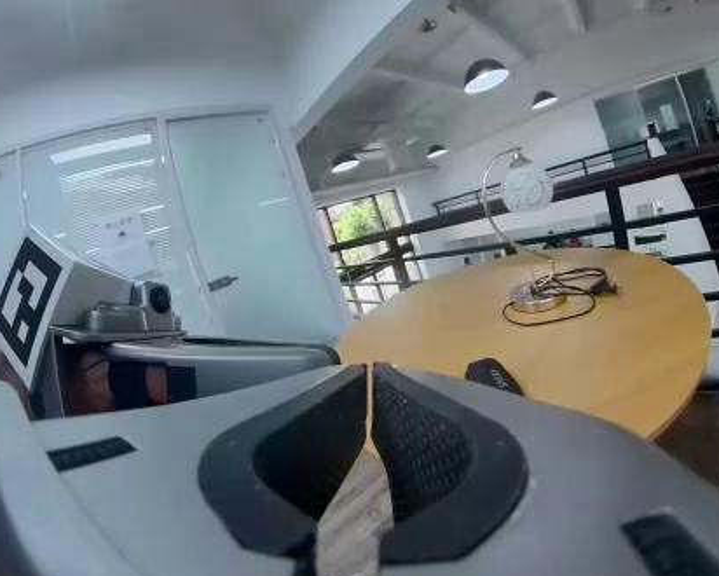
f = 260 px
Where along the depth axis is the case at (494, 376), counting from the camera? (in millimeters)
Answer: Close to 394 millimeters.
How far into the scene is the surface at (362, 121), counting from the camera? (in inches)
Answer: Approximately 178.9 inches.
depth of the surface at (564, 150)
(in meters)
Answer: Estimated at 4.423 meters.
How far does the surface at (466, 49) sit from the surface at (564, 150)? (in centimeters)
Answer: Around 325.5 centimeters.
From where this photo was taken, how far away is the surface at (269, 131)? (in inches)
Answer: Maybe 78.9 inches.
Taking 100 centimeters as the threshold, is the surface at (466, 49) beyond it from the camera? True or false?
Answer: true
